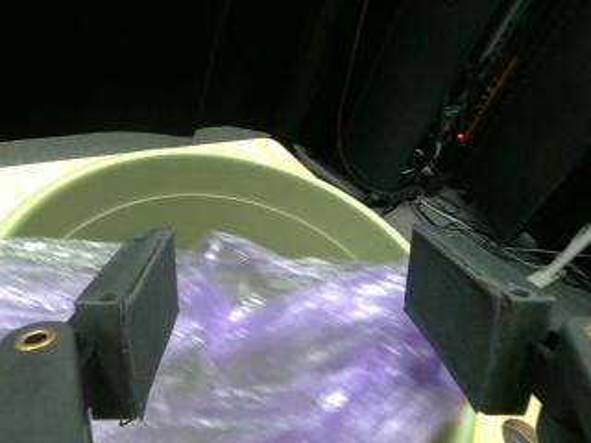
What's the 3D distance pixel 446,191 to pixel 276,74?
Around 1.14 meters
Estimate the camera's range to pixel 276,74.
Around 1.63 meters
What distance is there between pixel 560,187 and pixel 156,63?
Around 1.65 meters
